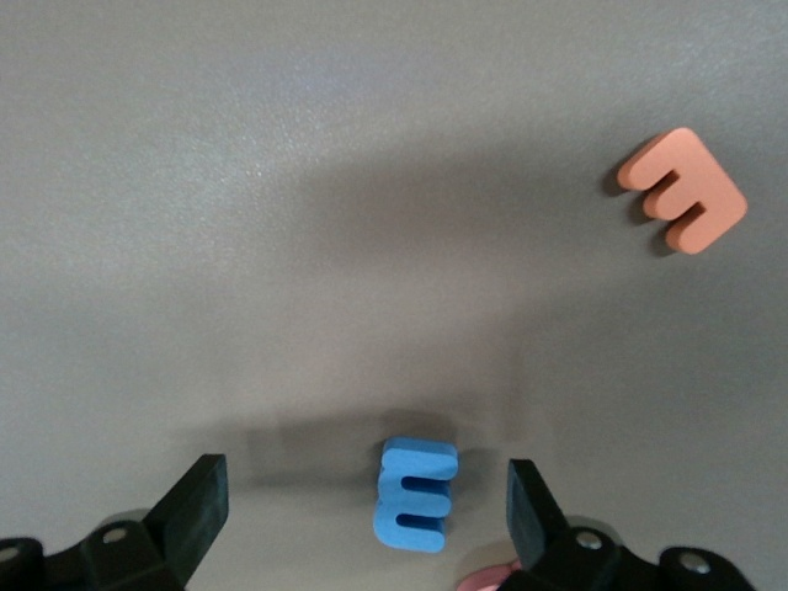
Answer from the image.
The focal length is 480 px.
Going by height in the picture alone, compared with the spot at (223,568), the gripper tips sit higher.
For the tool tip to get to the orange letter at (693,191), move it 9.1 centimeters to the right, 9.5 centimeters up and 2.7 centimeters back.
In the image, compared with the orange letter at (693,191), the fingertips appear lower.
